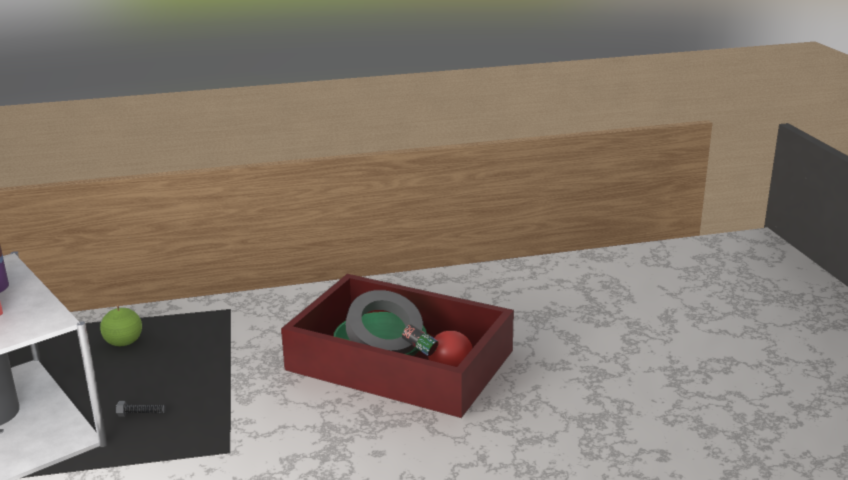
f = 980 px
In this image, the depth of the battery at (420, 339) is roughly 1.4 m.
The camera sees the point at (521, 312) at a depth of 1.7 m.
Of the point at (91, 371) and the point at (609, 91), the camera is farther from the point at (609, 91).
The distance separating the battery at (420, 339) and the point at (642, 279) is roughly 0.5 m.
